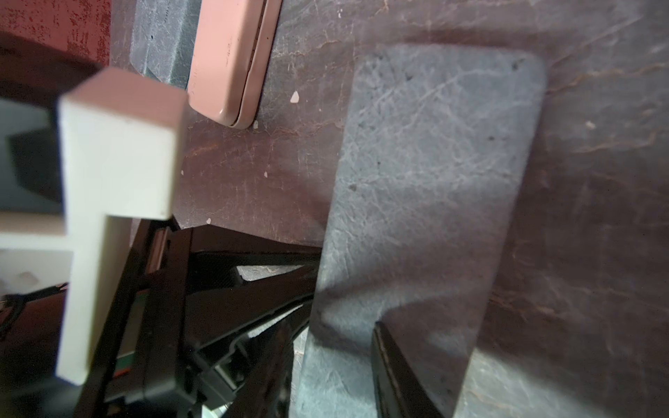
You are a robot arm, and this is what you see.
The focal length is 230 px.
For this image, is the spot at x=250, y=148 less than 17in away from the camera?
yes

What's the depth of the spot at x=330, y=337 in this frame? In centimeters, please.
around 10.3cm

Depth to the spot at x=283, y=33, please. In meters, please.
around 0.189m

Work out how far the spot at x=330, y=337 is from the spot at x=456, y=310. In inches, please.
around 2.1in

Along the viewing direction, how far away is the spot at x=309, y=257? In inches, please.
around 5.4in

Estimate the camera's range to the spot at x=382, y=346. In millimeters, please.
around 81mm

